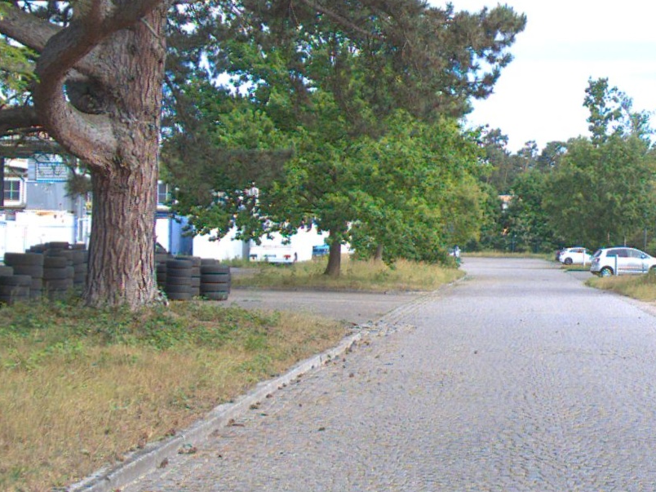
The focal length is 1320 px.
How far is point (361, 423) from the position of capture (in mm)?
11687

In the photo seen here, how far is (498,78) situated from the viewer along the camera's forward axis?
82.7 ft

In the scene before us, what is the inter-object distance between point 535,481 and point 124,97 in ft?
39.5

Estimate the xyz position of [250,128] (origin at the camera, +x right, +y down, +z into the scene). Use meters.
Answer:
(-2.32, -3.44, 41.16)

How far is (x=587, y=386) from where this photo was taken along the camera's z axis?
14.6 m

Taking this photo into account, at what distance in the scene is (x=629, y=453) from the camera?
32.8ft

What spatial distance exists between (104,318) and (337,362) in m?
3.17

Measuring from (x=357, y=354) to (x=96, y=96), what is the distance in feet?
17.0

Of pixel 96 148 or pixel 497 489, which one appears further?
pixel 96 148

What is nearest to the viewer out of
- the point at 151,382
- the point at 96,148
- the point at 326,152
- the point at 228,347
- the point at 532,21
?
the point at 151,382

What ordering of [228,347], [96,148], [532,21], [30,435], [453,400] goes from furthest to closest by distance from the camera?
[532,21], [96,148], [228,347], [453,400], [30,435]

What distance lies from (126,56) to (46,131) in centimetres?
199

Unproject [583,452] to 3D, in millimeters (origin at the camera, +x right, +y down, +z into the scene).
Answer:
(1964, 1524, 10012)

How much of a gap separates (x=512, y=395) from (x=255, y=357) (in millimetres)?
3916

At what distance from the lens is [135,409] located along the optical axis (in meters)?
10.9

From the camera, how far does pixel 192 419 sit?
11416 mm

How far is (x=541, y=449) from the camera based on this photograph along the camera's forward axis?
33.4 feet

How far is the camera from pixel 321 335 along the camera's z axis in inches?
798

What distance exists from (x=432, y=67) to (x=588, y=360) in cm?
620

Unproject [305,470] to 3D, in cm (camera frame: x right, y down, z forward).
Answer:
(-15, 151, 940)

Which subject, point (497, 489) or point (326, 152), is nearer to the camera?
point (497, 489)

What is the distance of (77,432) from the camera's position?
9.68 meters

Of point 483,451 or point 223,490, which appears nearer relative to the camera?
point 223,490
